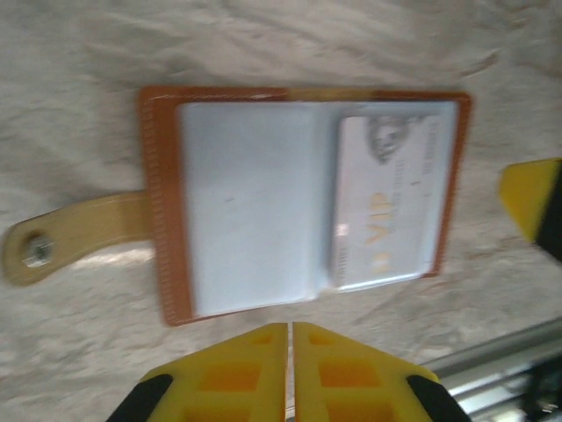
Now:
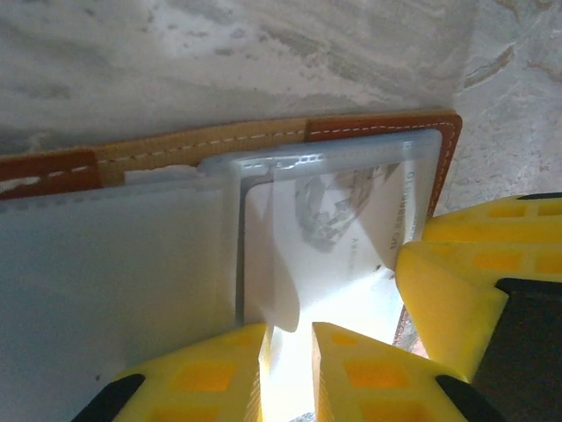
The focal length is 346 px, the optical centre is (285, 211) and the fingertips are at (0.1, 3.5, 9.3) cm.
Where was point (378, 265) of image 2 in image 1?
[416, 182]
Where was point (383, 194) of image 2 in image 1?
[417, 134]
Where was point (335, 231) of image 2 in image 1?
[388, 152]
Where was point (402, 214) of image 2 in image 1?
[431, 150]
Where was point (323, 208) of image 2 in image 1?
[380, 136]
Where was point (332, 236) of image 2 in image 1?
[385, 154]
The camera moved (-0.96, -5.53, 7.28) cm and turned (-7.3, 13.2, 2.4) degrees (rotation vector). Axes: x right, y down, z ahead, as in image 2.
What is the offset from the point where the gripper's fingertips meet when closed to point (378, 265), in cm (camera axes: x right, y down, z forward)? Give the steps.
Same point in image 1: (416, 182)
Lens distortion: small
Corrected for the turn = (416, 182) rotated by (7.3, -13.2, -2.4) degrees = (330, 136)
Shift in y = 136 - 265 = -129 px
Pixels from centre = 136 - 211 = -75 px
Depth = (focal length * move down - pixels from centre * move ahead) / shift = (346 * (-5.53) - (-75) * 7.28) / (-129) = (-1913.38 - (-546)) / (-129) = -1367.38 / (-129) = 10.6 cm
Right of the camera = (x - centre x) * depth / focal length = (378 - 285) * 10.6 / 346 = 2.8 cm
Down from the camera = (y - centre y) * depth / focal length = (265 - 211) * 10.6 / 346 = 1.7 cm
From the fingertips = (right, down, depth) - fingertips = (2.8, 1.7, 10.6) - (0.1, 3.5, 9.3) = (2.7, -1.8, 1.3) cm
Would closing now pinch that exact spot? no
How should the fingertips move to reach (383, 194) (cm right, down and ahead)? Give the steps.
Same point in image 1: (417, 134)
Lens distortion: small
Corrected for the turn = (417, 134) rotated by (7.3, -13.2, -2.4) degrees = (331, 88)
Shift in y = 88 - 194 = -106 px
Pixels from centre = 88 - 211 = -123 px
Depth = (focal length * move down - pixels from centre * move ahead) / shift = (346 * (-5.53) - (-123) * 7.28) / (-106) = (-1913.38 - (-895.44)) / (-106) = -1017.94 / (-106) = 9.6 cm
Right of the camera = (x - centre x) * depth / focal length = (383 - 285) * 9.6 / 346 = 2.7 cm
Down from the camera = (y - centre y) * depth / focal length = (194 - 211) * 9.6 / 346 = -0.5 cm
From the fingertips = (right, down, depth) - fingertips = (2.7, -0.5, 9.6) - (0.1, 3.5, 9.3) = (2.6, -4.0, 0.3) cm
Would closing now pinch that exact spot? no
